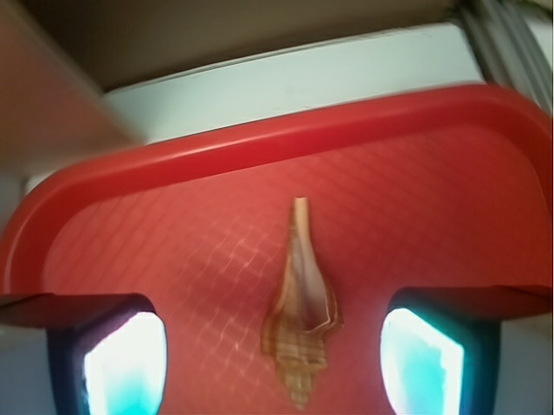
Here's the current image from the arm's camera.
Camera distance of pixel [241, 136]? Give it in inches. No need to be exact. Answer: 6 inches
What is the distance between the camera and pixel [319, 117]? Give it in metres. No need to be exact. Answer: 0.15 metres
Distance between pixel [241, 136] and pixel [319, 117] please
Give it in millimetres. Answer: 42 millimetres
